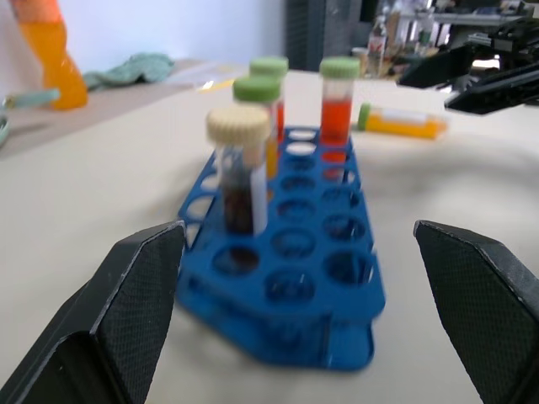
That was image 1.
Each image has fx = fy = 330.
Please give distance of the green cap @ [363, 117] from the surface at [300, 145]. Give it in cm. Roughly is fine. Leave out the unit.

15

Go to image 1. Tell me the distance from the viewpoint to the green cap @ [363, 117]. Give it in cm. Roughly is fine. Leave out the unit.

45

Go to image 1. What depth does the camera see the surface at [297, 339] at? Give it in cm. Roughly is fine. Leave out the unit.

19

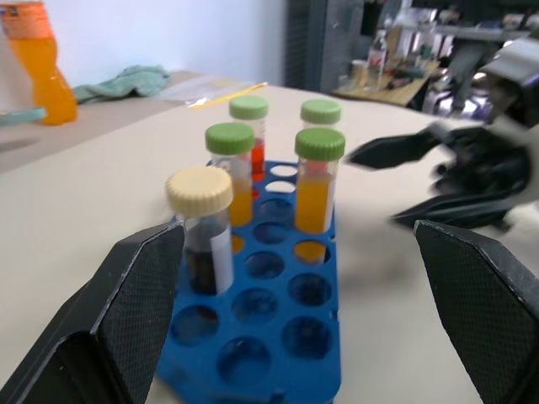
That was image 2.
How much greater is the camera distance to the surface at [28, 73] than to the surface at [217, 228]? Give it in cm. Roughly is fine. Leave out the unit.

33

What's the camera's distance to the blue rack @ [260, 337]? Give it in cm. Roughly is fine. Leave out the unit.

18

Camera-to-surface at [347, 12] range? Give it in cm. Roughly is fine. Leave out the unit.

123

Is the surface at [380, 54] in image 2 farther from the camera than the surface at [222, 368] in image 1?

yes

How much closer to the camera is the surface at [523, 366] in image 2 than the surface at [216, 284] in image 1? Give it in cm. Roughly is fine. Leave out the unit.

11

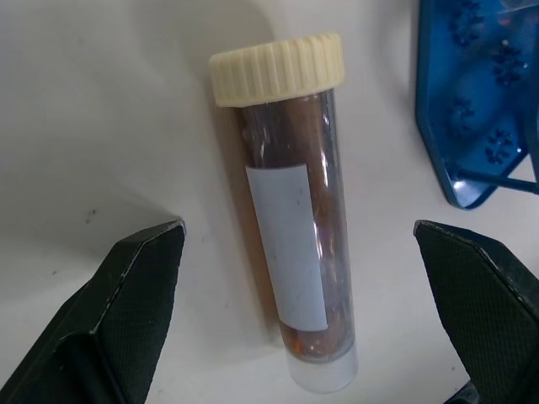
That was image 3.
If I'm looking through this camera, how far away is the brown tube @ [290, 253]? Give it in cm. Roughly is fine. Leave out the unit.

10

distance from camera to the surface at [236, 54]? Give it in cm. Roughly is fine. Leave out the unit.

8

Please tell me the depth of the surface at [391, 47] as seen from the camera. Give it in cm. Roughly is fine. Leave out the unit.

12

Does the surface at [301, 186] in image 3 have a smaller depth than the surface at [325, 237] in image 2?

yes

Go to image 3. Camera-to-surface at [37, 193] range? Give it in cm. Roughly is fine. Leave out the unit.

8

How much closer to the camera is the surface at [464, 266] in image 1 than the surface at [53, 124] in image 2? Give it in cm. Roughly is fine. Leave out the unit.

47

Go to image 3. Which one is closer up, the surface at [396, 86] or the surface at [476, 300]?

surface at [476, 300]

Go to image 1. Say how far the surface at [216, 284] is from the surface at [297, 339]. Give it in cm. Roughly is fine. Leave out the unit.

6

